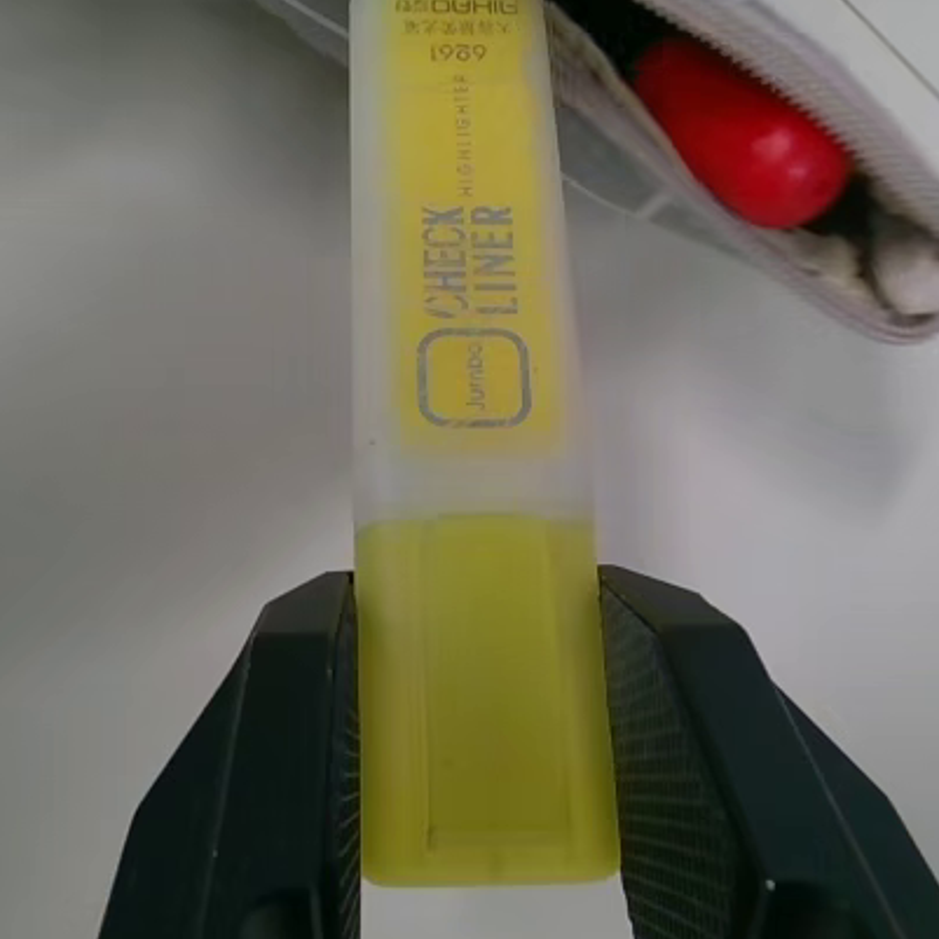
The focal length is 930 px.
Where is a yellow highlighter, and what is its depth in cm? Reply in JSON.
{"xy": [485, 778], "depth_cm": 8.5}
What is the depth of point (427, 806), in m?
0.084
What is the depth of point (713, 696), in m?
0.069
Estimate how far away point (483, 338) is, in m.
0.099
